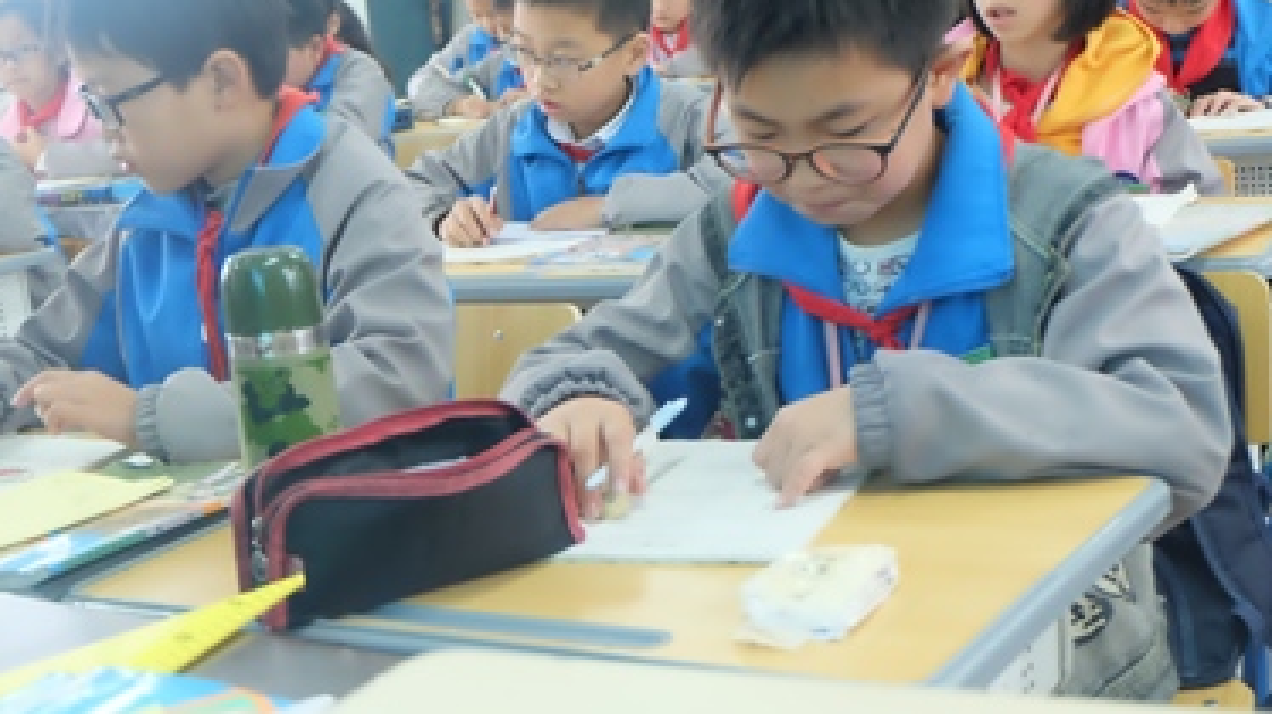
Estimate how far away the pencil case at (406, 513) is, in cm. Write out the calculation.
Edge pixels: (234, 553), (569, 458)
Physical span: about 22.2 cm
Span in the image = sqrt((569 - 234)^2 + (553 - 458)^2) = 348 px
Focal length: about 1890 px
Depth = focal length * physical span / span in the image = 1890 * 22.2 / 348 = 120.6 cm
